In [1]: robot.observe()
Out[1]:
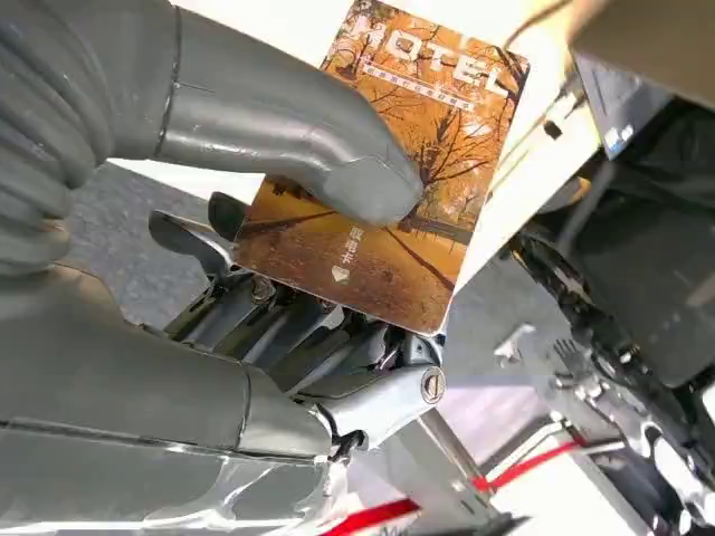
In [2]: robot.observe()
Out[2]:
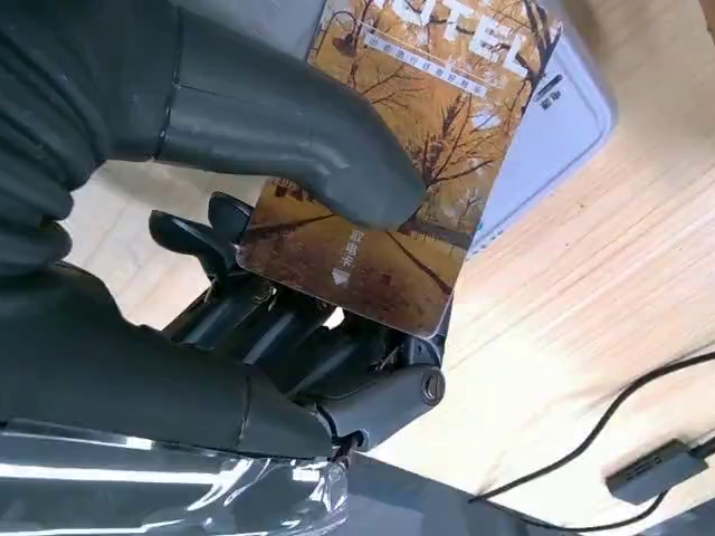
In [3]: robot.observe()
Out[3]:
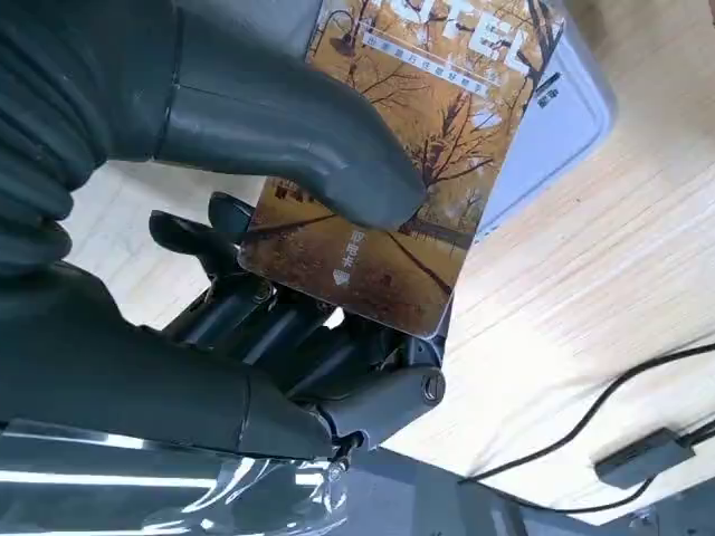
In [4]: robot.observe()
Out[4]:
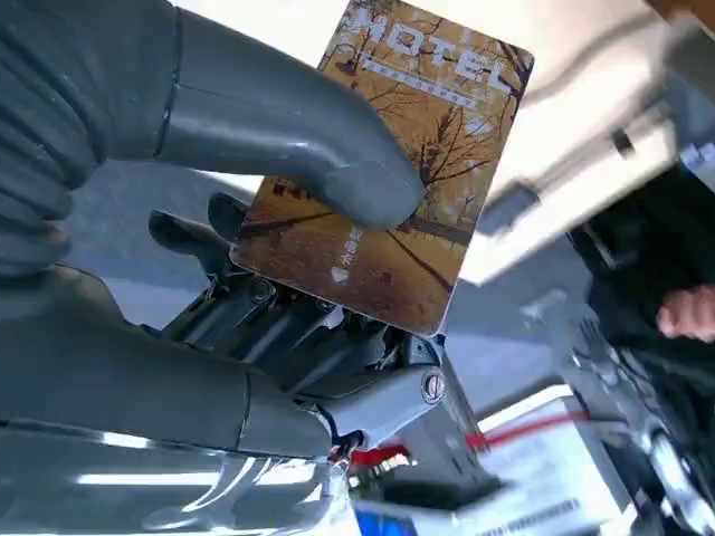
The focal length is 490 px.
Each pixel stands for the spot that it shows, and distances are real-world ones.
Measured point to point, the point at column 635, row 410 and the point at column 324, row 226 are 2.04 meters apart.
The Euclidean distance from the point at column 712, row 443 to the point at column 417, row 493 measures 1.15 meters.
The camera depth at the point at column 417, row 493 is 1.33 meters.
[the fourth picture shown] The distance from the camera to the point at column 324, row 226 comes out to 0.12 meters.
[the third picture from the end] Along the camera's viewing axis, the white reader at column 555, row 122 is 0.14 meters out.
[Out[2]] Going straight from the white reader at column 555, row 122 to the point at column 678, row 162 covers 0.08 meters.
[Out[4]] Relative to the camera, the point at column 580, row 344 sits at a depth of 1.98 meters.
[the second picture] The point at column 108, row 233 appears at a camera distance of 0.18 meters.
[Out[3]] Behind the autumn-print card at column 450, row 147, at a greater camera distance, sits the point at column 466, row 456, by 0.22 meters.
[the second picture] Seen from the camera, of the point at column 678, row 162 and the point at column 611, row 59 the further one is the point at column 678, row 162.
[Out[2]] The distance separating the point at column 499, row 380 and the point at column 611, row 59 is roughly 0.17 meters.
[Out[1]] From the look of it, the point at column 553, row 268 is 2.20 meters from the camera.
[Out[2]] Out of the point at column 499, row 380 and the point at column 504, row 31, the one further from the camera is the point at column 499, row 380.
